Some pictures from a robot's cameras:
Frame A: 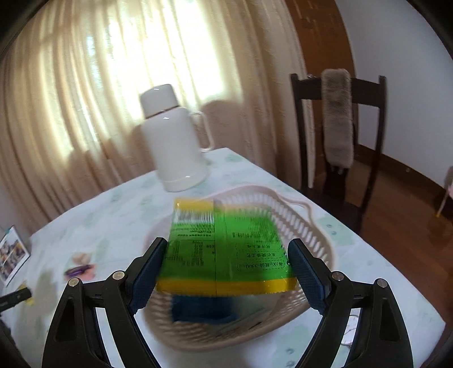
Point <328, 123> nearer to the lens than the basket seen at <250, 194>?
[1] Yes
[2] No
2
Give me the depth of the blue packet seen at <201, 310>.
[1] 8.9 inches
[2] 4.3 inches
2
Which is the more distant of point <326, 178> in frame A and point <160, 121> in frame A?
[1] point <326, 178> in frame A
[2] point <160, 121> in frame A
1
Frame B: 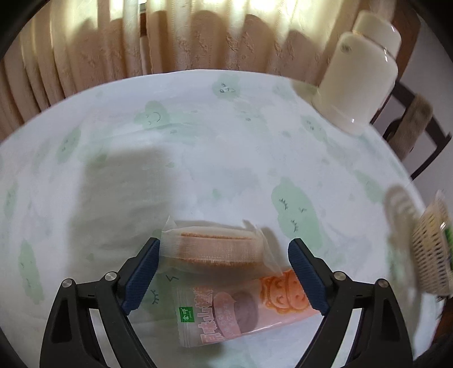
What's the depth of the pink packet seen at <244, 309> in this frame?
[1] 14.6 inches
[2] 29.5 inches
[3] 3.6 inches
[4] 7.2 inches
3
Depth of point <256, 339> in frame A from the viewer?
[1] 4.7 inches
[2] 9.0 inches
1
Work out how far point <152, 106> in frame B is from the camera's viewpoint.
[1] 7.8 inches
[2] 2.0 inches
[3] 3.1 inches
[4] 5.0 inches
1
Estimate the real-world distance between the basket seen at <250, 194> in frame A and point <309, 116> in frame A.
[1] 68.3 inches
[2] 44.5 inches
2
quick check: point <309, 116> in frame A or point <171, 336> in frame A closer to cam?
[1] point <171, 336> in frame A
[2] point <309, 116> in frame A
1
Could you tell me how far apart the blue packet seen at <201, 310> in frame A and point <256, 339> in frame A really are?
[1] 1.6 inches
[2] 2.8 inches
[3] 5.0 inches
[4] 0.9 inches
2
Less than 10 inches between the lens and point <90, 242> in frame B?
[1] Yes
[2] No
1
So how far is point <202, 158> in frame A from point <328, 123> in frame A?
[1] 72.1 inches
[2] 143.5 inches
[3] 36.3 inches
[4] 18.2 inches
4
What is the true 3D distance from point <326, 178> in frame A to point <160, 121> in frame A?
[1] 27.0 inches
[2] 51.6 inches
1
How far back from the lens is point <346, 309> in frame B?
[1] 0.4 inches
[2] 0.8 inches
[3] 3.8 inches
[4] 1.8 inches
4
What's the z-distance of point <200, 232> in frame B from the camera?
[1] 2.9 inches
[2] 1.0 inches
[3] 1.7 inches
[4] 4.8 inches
4
